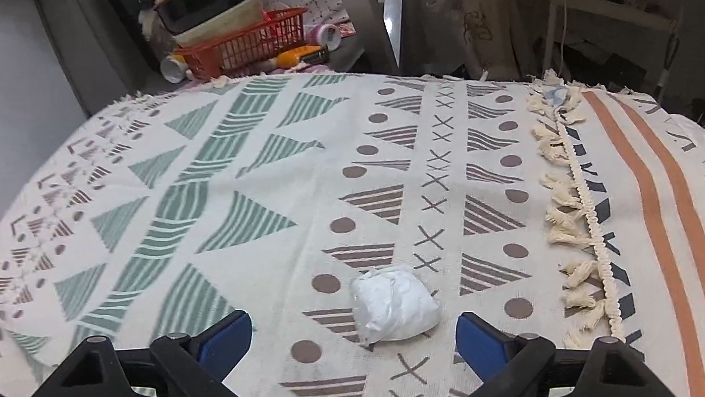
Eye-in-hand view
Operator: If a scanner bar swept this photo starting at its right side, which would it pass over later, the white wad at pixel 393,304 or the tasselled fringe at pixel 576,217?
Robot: the white wad
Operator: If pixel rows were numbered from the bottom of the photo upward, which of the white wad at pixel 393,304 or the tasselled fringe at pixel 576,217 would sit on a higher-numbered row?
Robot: the tasselled fringe
